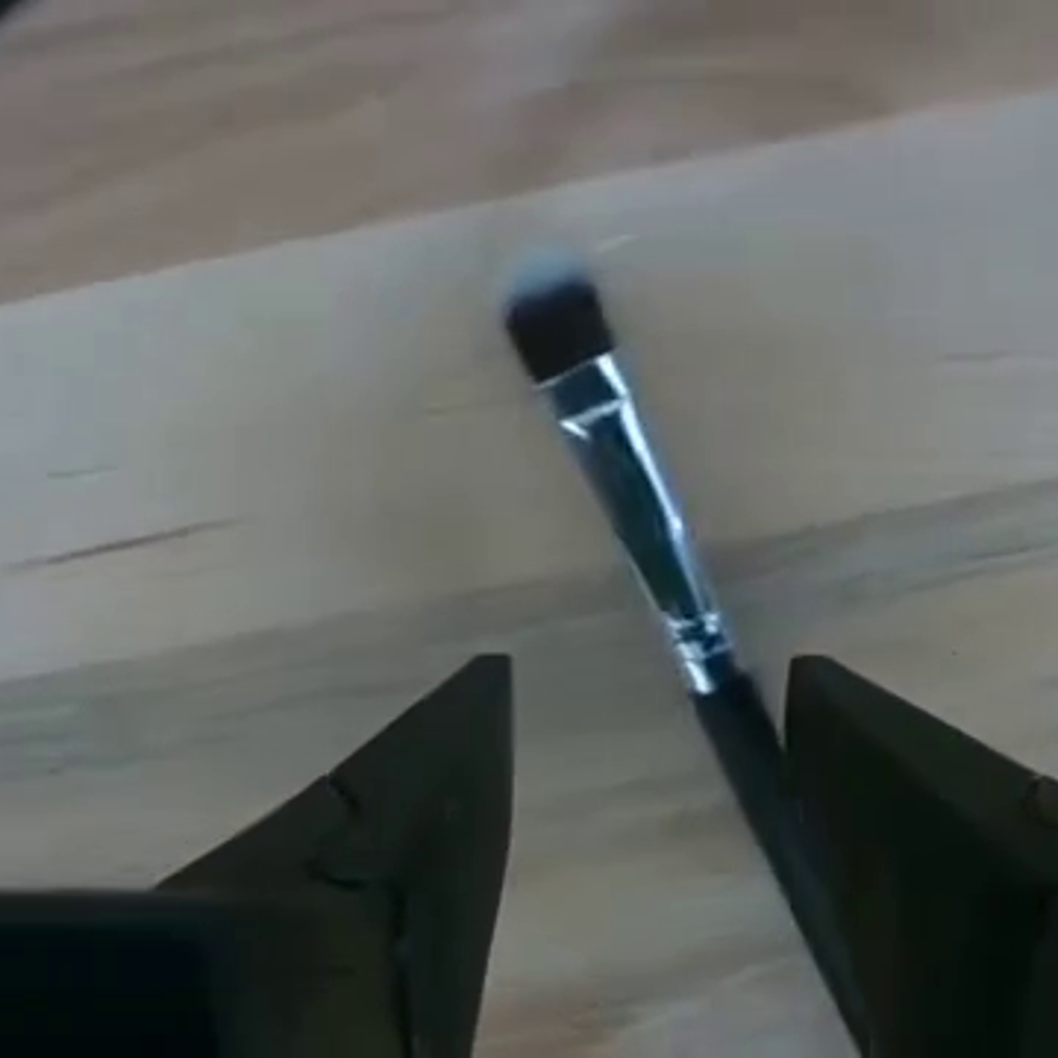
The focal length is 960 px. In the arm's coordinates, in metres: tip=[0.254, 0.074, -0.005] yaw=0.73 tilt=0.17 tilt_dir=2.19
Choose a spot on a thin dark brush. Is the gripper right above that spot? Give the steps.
Thin dark brush: pixel (636, 515)
Spot straight below the gripper: (649, 673)
Error right in the image ≈ -0.002 m
Error up in the image ≈ 0.020 m
Image right, in the arm's axes = (cos(yaw), sin(yaw)) = (cos(0.73), sin(0.73)) = (0.745, 0.667)
Image up, in the arm's axes = (-sin(yaw), cos(yaw)) = (-0.667, 0.745)
Move = error right × image right + error up × image up = -0.002 × (0.745, 0.667) + 0.020 × (-0.667, 0.745) = (-0.015, 0.014) m
New position = tip + move = (0.254, 0.074) + (-0.015, 0.014) = (0.239, 0.088) m
Length of the move = √((-0.015)² + 0.014²) = 0.021 m
Lined up (within 0.02 m)? 0.021 ≥ 0.02, so no
